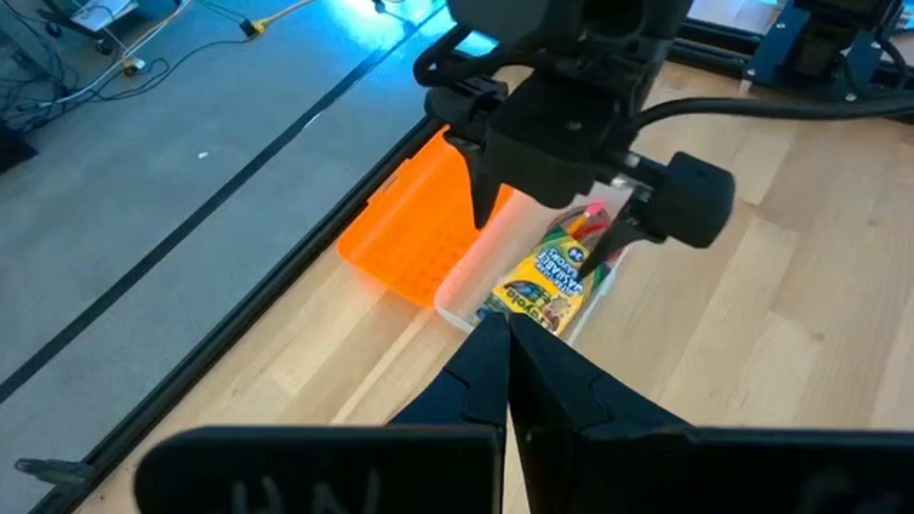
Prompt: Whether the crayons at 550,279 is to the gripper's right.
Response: Yes.

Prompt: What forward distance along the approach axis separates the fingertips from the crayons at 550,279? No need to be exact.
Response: Approximately 12 in.

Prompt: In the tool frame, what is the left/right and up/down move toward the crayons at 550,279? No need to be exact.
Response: 3 in to the right, 4 in down.

